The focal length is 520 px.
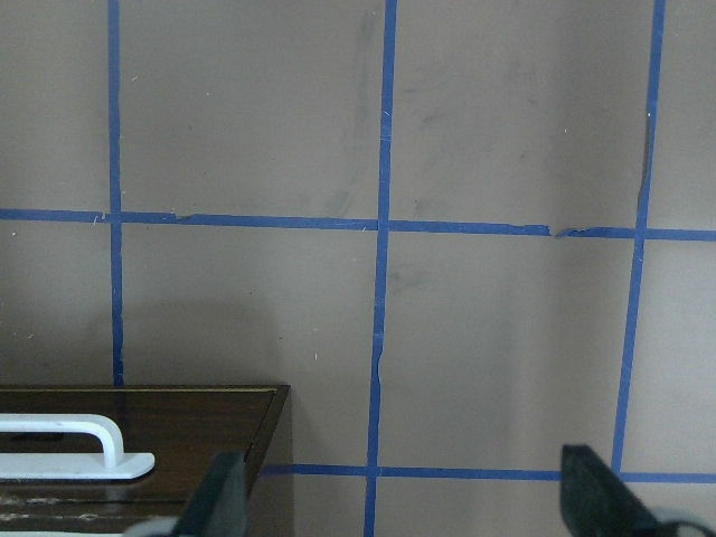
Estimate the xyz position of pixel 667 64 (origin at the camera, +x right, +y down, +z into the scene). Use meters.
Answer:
(0.274, -0.183, 0.459)

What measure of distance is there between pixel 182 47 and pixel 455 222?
11.26 inches

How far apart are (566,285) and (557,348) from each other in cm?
6.0

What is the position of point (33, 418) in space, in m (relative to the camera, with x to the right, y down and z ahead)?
(-0.220, 0.100, 0.348)

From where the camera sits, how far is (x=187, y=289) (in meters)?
0.480

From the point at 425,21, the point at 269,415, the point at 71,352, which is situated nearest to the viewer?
the point at 269,415

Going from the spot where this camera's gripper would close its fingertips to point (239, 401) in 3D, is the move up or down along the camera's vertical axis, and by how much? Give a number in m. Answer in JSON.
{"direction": "down", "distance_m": 0.057}

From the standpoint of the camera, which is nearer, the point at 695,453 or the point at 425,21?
the point at 425,21

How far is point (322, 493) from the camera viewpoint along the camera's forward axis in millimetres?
507

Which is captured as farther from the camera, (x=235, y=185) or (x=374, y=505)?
(x=374, y=505)

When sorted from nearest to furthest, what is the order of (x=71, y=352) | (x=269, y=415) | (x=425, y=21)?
(x=269, y=415) → (x=425, y=21) → (x=71, y=352)

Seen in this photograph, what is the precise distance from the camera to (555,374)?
495 millimetres

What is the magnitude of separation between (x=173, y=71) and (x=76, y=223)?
16.3 cm

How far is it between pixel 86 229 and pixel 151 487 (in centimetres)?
25.2

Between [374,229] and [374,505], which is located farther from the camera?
[374,505]

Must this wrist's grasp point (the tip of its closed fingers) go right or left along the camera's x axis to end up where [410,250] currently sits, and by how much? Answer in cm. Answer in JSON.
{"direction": "right", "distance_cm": 3.4}

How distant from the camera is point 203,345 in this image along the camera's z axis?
487 mm

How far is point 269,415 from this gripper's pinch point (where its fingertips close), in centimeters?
28.4

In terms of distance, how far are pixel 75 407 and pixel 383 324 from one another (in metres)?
0.275

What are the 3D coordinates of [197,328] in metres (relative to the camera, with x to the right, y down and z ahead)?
(-0.151, 0.054, 0.485)

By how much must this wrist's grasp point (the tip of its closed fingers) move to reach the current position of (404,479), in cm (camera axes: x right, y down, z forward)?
(3.2, 14.6, 34.6)

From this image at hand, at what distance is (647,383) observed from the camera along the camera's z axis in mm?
497

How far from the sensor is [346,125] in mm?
463

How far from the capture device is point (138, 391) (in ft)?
1.558

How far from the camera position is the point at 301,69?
0.456 m

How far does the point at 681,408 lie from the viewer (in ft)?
1.644

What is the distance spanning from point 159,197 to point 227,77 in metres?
0.123
